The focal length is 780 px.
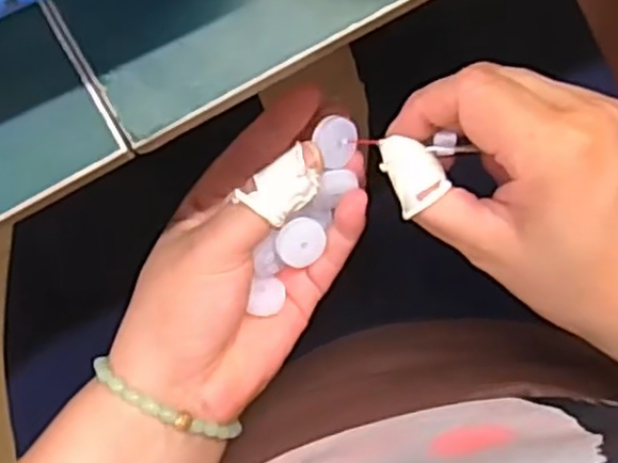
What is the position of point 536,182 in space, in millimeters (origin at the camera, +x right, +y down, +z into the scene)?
(78, -17, 266)

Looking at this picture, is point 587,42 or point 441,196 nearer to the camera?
point 441,196

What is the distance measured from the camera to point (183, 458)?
0.313 meters

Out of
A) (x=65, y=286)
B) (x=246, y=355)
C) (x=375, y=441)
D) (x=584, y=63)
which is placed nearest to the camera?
(x=375, y=441)

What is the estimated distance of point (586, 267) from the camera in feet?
0.896

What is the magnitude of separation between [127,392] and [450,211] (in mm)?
143

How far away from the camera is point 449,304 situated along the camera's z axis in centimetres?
43.6

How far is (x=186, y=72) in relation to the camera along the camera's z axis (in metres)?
0.234

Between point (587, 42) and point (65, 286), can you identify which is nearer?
point (65, 286)

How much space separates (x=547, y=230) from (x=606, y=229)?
20 mm

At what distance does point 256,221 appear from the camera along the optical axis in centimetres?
30.5

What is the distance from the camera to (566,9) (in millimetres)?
506

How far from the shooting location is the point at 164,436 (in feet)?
1.019

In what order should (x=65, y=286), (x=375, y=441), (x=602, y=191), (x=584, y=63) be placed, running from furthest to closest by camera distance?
(x=584, y=63), (x=65, y=286), (x=375, y=441), (x=602, y=191)

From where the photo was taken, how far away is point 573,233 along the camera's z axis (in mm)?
268

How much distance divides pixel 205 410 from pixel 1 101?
0.145 m

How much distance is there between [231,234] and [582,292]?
0.435 ft

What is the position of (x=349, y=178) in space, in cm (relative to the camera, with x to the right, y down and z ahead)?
(1.7, -2.2, 31.8)

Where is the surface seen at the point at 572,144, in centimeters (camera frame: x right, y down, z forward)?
(8.8, -2.9, 25.9)

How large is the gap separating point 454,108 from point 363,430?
128 millimetres

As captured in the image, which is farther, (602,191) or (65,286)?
(65,286)

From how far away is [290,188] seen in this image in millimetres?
301

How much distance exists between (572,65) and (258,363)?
0.309m
